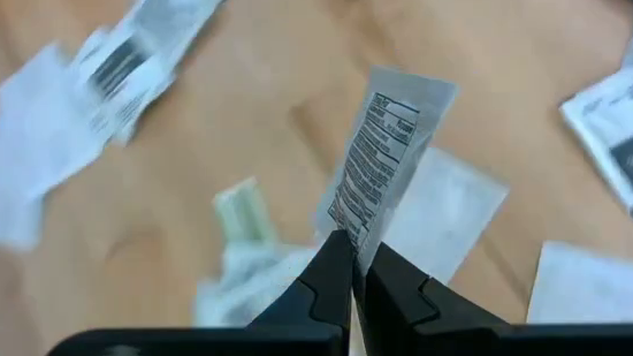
point [216, 181] depth value = 19.3 cm.
point [475, 108] depth value = 16.9 cm.
point [432, 176] depth value = 16.8 cm.
point [411, 287] depth value = 7.1 cm.
point [280, 310] depth value = 6.3 cm.
point [96, 51] depth value = 22.6 cm.
depth at point [37, 249] = 21.2 cm.
real distance point [216, 181] to point [280, 310] = 14.0 cm.
